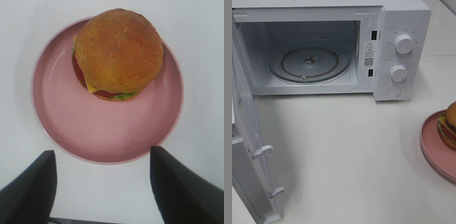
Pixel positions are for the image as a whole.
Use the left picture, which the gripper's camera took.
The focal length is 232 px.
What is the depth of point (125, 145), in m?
0.330
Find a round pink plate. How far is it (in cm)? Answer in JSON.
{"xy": [104, 135], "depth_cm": 33.4}
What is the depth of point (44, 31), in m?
0.356
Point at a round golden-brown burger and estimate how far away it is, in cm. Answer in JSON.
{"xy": [118, 52], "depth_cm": 25.1}
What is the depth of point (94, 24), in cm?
26.5
